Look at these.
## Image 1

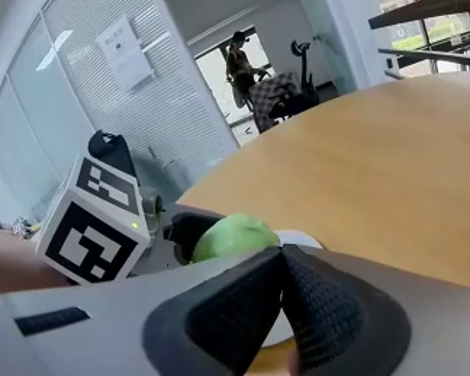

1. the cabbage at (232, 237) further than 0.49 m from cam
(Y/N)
N
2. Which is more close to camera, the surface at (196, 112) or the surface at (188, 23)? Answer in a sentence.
The surface at (196, 112) is in front.
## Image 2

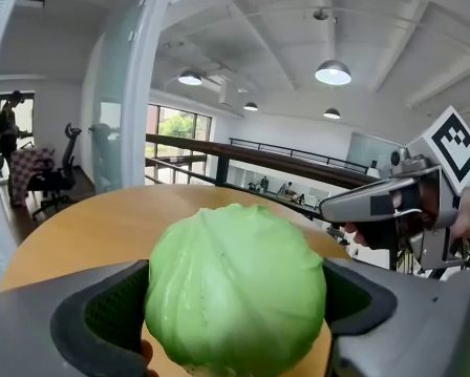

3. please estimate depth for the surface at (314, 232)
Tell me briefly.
Looks like 0.54 m.
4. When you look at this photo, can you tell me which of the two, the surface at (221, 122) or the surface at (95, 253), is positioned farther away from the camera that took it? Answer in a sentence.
I think the surface at (221, 122).
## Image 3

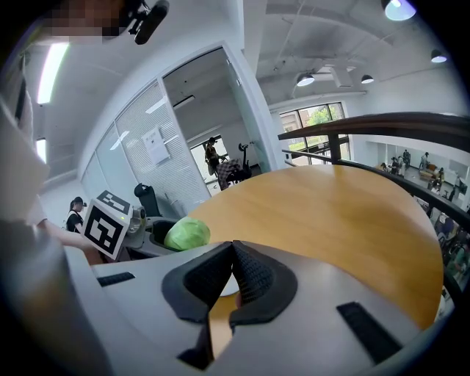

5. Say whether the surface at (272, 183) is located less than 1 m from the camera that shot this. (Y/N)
Y
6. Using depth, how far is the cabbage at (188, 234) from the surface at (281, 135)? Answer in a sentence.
It comes to 1.50 m.
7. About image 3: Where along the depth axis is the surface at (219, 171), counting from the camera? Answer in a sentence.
The camera is 2.86 m from the surface at (219, 171).
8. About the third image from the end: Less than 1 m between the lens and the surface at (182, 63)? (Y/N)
N
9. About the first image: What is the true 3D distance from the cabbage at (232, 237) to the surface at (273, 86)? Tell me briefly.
Somewhere around 2.73 m.
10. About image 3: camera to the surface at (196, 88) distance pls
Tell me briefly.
About 2.64 m from the camera.
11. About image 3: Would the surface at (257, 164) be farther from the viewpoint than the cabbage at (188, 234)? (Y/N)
Y
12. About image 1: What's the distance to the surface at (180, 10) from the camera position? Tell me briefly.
Maybe 3.23 m.
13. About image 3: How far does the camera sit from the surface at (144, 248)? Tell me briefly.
Estimated at 0.12 m.
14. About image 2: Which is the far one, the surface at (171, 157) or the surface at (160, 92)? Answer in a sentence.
The surface at (171, 157) is further.
